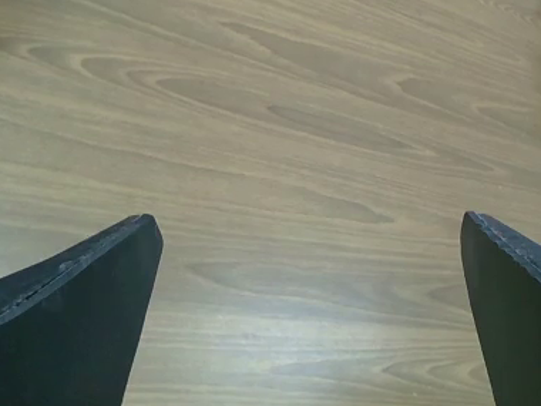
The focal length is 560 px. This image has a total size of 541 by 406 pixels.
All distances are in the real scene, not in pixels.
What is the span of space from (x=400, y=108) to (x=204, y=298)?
0.28m

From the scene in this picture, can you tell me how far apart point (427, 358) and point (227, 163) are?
0.770 ft

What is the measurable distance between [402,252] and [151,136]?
23.5 cm

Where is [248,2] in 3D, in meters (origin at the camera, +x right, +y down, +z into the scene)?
(-0.020, -0.186, 0.510)

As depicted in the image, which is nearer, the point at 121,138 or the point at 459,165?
the point at 121,138

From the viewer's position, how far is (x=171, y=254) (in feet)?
1.35

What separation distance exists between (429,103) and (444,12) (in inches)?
5.49

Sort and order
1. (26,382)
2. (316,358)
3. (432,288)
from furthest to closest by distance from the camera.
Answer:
1. (432,288)
2. (316,358)
3. (26,382)

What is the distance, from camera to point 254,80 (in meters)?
0.48

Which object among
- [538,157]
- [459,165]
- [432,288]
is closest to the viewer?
[432,288]

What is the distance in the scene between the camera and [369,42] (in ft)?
1.83

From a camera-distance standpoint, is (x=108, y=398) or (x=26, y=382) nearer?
(x=26, y=382)

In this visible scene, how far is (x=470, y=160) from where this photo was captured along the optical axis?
562 millimetres

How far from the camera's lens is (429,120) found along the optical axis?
0.56m

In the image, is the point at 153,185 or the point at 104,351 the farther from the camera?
the point at 153,185

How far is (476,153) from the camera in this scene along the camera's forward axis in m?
0.57

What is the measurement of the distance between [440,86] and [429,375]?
0.978 ft

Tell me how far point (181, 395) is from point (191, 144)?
18.2 cm

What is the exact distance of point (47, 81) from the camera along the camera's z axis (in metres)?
0.41

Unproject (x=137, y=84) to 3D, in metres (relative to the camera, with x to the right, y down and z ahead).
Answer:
(-0.103, -0.092, 0.441)

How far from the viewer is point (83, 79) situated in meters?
0.42

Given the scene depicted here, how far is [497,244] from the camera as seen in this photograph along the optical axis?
115mm

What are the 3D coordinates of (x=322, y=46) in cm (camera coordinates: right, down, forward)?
(5.1, -15.2, 53.0)
